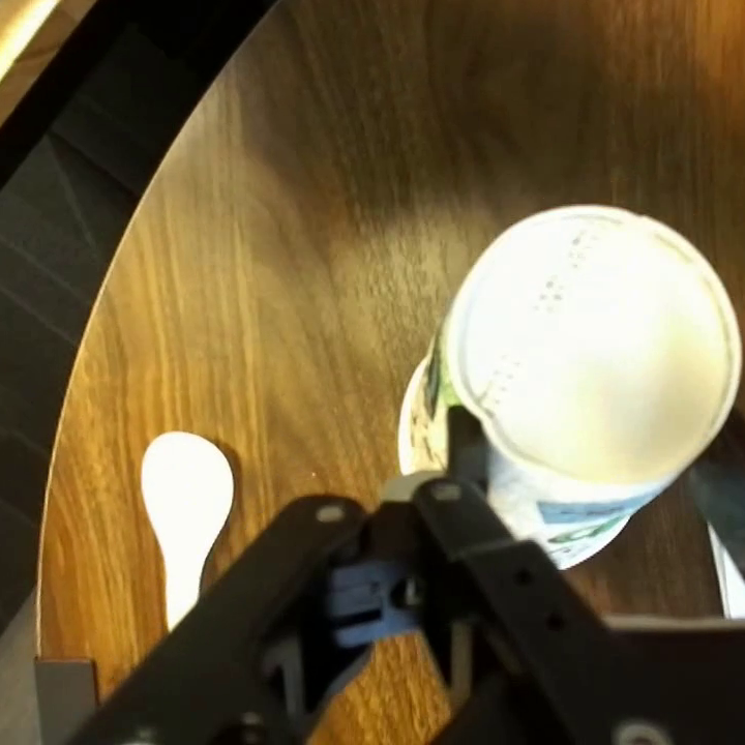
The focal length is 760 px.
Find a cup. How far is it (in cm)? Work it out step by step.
Location: (585, 348)
Endpoints: (454, 300), (701, 450)
Apparent size = √((701 - 454)² + (450 - 300)²) = 289 px
Real size ≈ 5.9 cm
Distance from the camera = focal length · real size / apparent size = 760 · 5.9 / 289 = 15.5 cm
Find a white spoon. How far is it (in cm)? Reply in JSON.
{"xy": [184, 464], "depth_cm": 29.9}
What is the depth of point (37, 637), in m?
0.322
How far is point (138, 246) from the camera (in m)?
0.303
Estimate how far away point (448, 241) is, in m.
0.290
